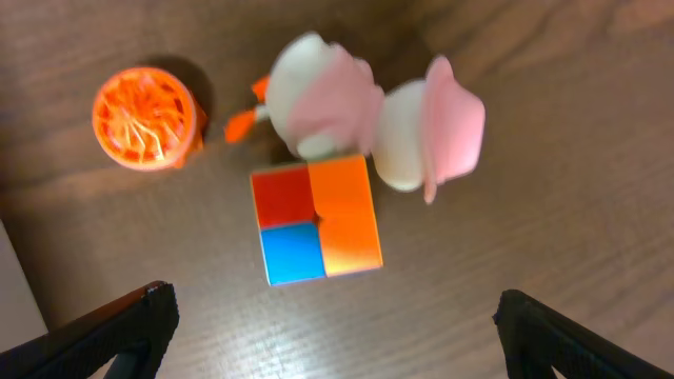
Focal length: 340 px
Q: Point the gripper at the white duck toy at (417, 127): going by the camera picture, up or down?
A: up
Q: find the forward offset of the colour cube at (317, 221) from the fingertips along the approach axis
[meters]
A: approximately 0.054 m
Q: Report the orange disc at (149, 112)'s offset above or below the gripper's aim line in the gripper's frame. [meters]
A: up 0.035 m
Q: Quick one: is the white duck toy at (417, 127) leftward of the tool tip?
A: no
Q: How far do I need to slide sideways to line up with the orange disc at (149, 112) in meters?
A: left 0.093 m
